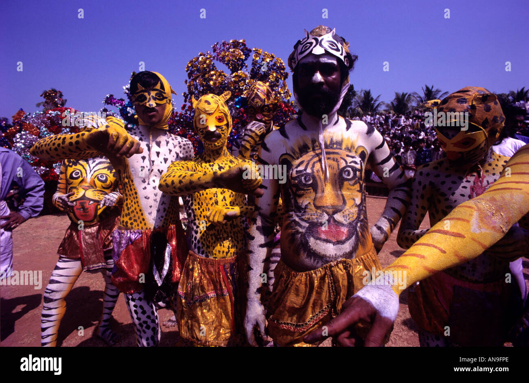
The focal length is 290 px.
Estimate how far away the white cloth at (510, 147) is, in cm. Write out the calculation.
Edges: (492, 147), (525, 144)
True span: about 34.5 cm
Span in pixels = sqrt((525 - 492)^2 + (147 - 144)^2) = 33 px
Distance = focal length * true span / span in pixels = 290 * 34.5 / 33 = 303.2 cm
